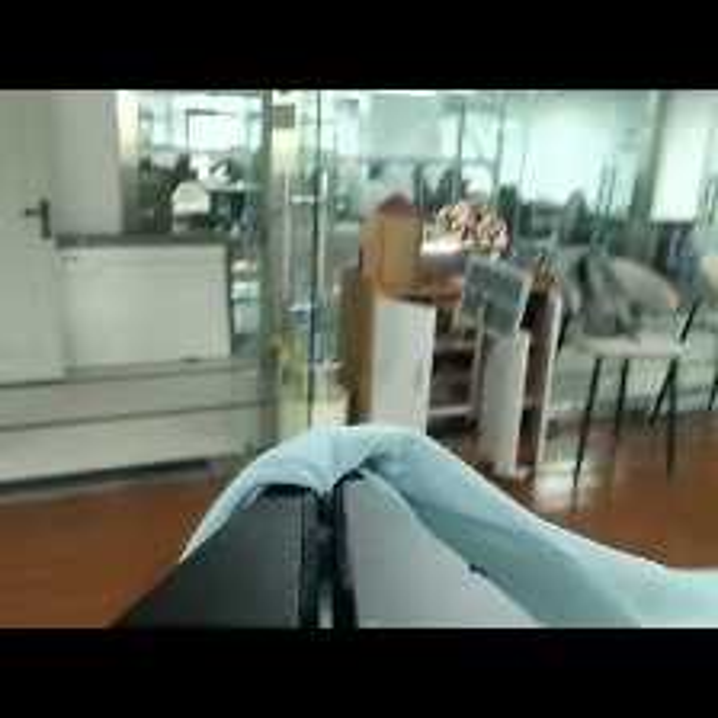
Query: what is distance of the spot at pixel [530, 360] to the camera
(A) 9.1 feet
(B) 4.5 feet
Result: A
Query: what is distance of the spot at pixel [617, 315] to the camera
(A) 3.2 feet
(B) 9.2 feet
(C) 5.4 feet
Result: B
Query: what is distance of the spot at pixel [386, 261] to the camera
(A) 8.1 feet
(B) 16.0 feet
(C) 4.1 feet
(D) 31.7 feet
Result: A
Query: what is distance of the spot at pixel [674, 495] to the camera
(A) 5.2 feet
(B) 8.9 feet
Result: B
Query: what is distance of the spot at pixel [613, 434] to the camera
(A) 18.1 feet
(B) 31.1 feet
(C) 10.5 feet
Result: C
